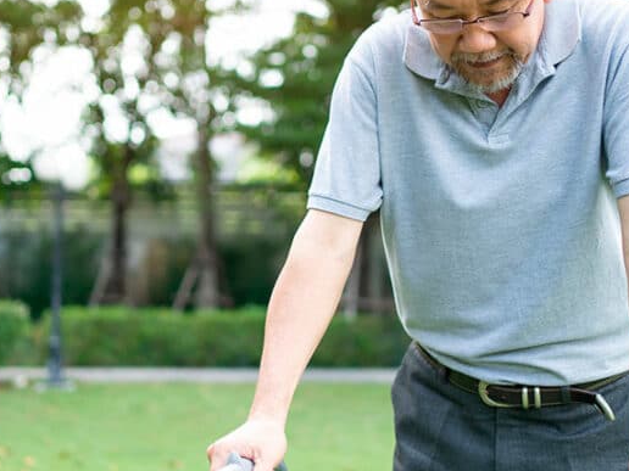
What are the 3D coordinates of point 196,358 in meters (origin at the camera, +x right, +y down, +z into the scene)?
(-1.48, 1.54, 15.02)

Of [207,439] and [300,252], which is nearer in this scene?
[300,252]

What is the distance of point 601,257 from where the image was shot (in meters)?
1.85

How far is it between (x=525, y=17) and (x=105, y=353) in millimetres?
13874

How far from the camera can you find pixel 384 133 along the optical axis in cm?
187

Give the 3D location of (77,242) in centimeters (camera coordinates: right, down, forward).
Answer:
(-379, 12, 1900)

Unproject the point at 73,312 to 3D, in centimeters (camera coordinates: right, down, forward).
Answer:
(-307, 98, 1521)

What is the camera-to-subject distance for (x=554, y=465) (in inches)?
72.4

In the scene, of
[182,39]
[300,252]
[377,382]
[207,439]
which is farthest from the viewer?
[182,39]

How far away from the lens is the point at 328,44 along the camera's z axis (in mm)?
14110

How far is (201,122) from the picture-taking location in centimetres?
1670

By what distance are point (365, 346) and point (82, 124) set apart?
18.4 ft

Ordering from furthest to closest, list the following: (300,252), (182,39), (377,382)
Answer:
(182,39)
(377,382)
(300,252)

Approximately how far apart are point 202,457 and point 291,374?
649cm

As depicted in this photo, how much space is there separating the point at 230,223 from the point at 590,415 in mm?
16649

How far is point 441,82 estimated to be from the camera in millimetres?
1815

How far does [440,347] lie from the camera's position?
1891mm

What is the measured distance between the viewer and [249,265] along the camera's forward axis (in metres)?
18.3

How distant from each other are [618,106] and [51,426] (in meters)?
8.42

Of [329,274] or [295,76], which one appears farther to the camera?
[295,76]

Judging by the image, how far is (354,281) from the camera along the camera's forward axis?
646 inches

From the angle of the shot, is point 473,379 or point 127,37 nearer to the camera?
point 473,379

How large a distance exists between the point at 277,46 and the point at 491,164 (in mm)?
12197
